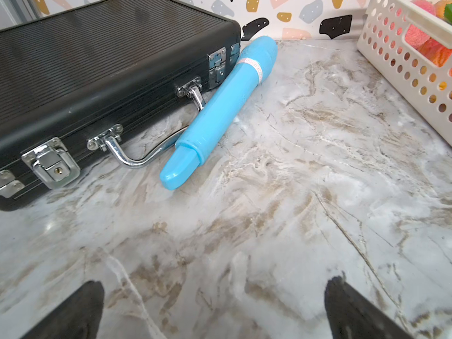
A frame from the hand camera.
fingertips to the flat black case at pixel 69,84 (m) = 0.20
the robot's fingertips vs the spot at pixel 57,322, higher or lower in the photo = higher
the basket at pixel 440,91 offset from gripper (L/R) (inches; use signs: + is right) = +9
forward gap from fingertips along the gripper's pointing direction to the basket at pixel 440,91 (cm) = 18
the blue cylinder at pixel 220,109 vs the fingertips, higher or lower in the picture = higher
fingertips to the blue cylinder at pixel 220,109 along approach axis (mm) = 162
